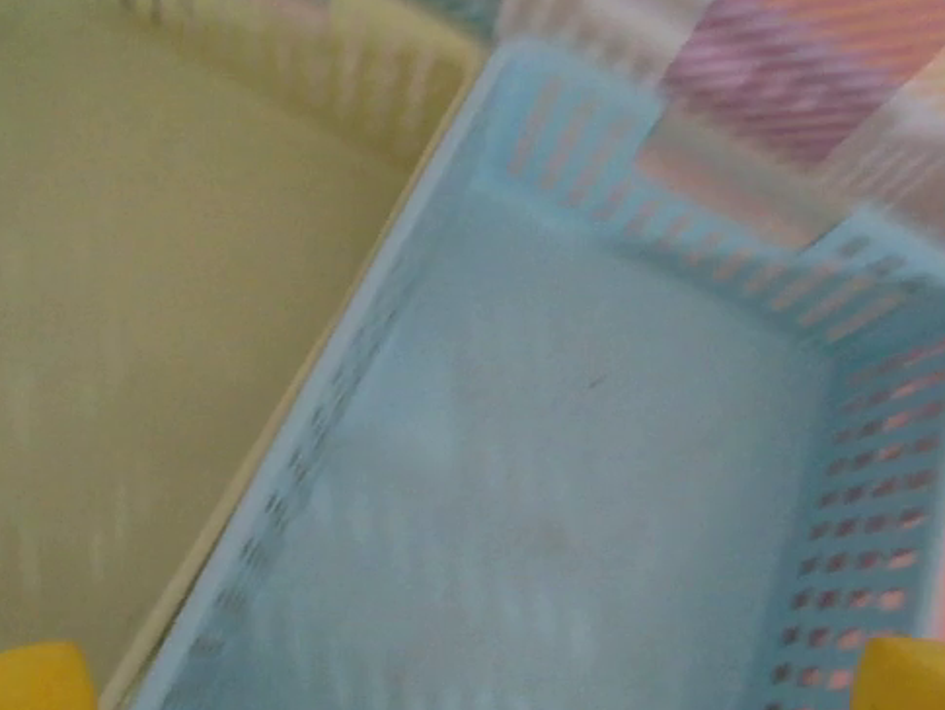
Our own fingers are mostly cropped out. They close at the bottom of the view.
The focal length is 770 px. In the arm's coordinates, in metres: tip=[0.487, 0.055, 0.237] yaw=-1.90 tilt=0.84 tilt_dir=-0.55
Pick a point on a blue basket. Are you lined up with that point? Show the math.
Blue basket: at (912, 506)
Spot straight below the gripper: (335, 680)
Gap right in the image ≈ 0.198 m
Gap up in the image ≈ 0.057 m
Image right, in the arm's axes = (cos(yaw), sin(yaw)) = (cos(-1.90), sin(-1.90)) = (-0.323, -0.946)
Image up, in the arm's axes = (-sin(yaw), cos(yaw)) = (0.946, -0.323)
Move = gap right × image right + gap up × image up = 0.198 × (-0.323, -0.946) + 0.057 × (0.946, -0.323) = (-0.010, -0.206) m
New position = tip + move = (0.487, 0.055) + (-0.010, -0.206) = (0.477, -0.151) m
Length of the move = √((-0.010)² + (-0.206)²) = 0.206 m
Lined up (within 0.02 m)? 0.206 ≥ 0.02, so no
